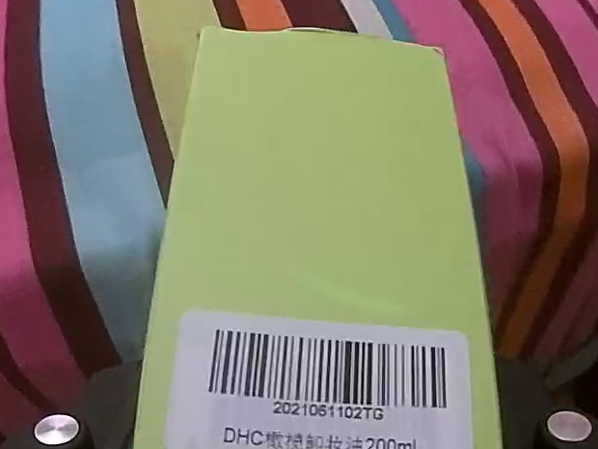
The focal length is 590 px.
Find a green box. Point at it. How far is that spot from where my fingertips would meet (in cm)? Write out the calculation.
Where the fingertips would meet: at (309, 330), depth ~ 13.1 cm
Green box: at (319, 234), depth ~ 8.0 cm
Ahead = object depth - fingertip depth = 8.0 - 13.1 = -5.1 cm
Right of the fingertips ~ 0.1 cm
Down from the fingertips ~ -2.7 cm
Distance = sqrt(ahead**2 + right**2 + down**2) = sqrt((-5.1)**2 + 0.1**2 + (-2.7)**2) = 5.8 cm
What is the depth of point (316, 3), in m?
0.23
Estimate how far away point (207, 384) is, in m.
0.07
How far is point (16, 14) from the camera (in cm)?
21.2
